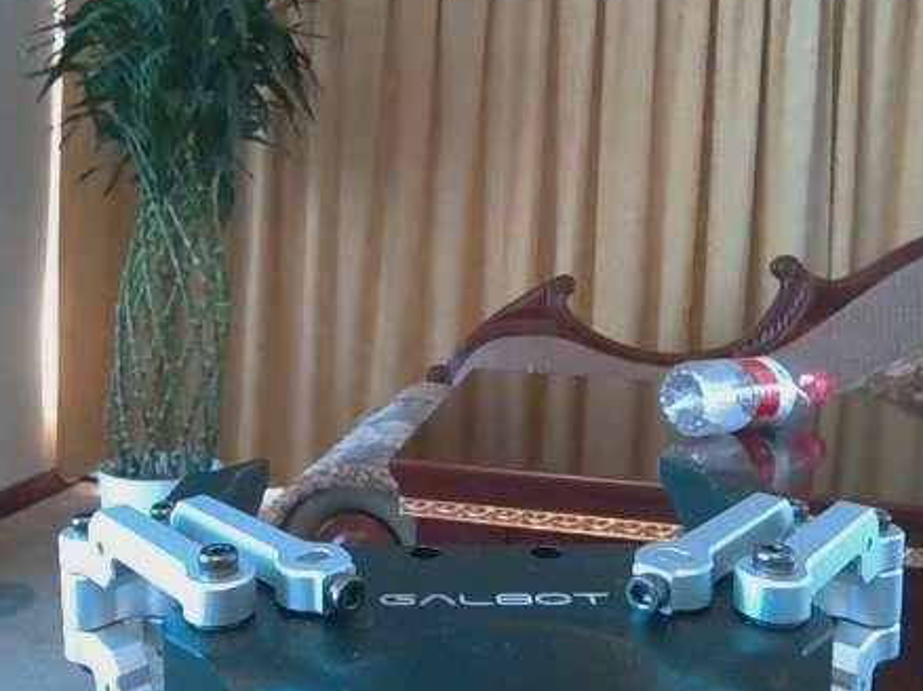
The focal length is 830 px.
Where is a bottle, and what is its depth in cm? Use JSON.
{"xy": [709, 397], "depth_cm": 69.3}
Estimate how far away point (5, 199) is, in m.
2.679
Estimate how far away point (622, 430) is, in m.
0.742
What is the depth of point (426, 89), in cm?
274.8
